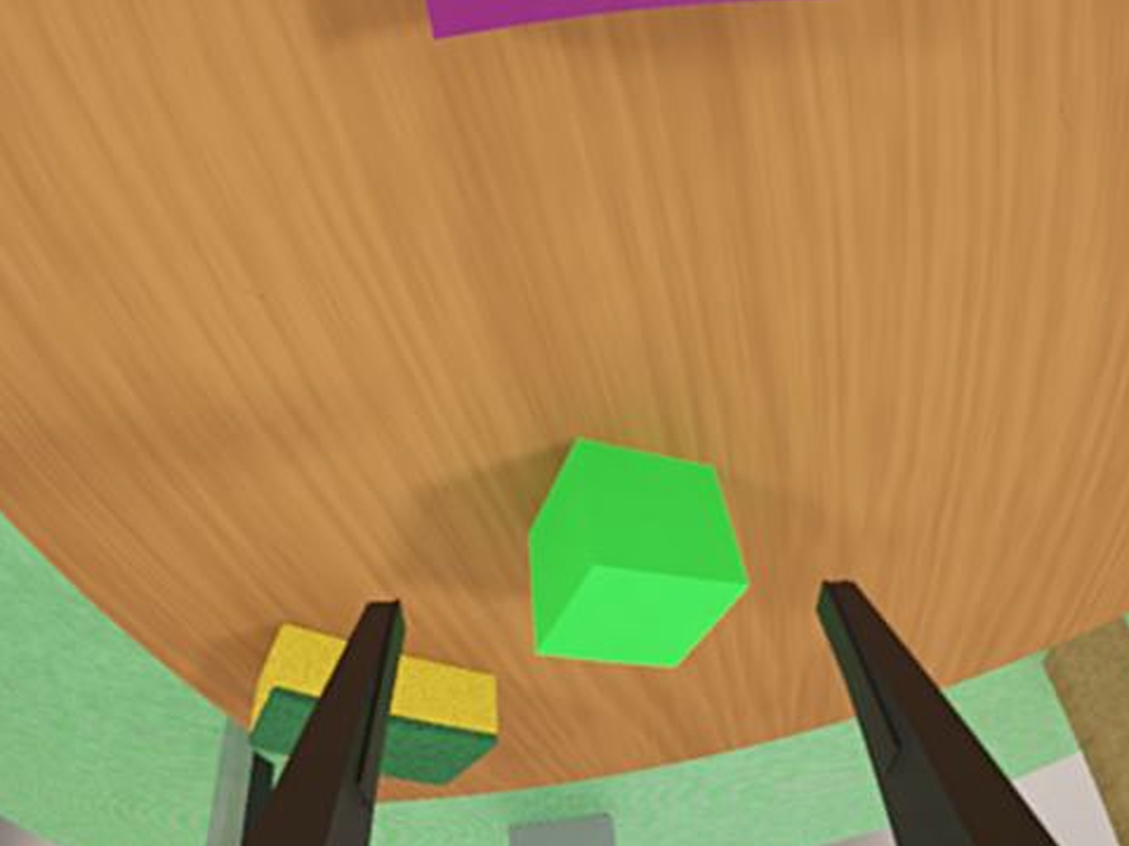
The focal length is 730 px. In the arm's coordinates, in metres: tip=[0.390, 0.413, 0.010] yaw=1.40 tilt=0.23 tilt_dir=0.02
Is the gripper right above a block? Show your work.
Block: at (630, 557)
Going straight down, the gripper lands at: (571, 313)
Error right in the image ≈ 0.012 m
Error up in the image ≈ -0.052 m
Image right, in the arm's axes = (cos(yaw), sin(yaw)) = (cos(1.40), sin(1.40)) = (0.170, 0.985)
Image up, in the arm's axes = (-sin(yaw), cos(yaw)) = (-0.985, 0.170)
Move = error right × image right + error up × image up = 0.012 × (0.170, 0.985) + (-0.052) × (-0.985, 0.170) = (0.053, 0.003) m
Target = tip + move = (0.390, 0.413) + (0.053, 0.003) = (0.443, 0.416) m
Distance to move = √(0.053² + 0.003²) = 0.053 m
Lined up (within 0.02 m)? 0.053 ≥ 0.02, so no
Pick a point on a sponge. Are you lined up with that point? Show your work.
Sponge: at (423, 719)
Going straight down, the gripper lands at: (571, 313)
Error right in the image ≈ -0.068 m
Error up in the image ≈ -0.183 m
Image right, in the arm's axes = (cos(yaw), sin(yaw)) = (cos(1.40), sin(1.40)) = (0.170, 0.985)
Image up, in the arm's axes = (-sin(yaw), cos(yaw)) = (-0.985, 0.170)
Move = error right × image right + error up × image up = -0.068 × (0.170, 0.985) + (-0.183) × (-0.985, 0.170) = (0.169, -0.098) m
Target = tip + move = (0.390, 0.413) + (0.169, -0.098) = (0.559, 0.315) m
Distance to move = √(0.169² + (-0.098)²) = 0.195 m
Lined up (within 0.02 m)? 0.195 ≥ 0.02, so no
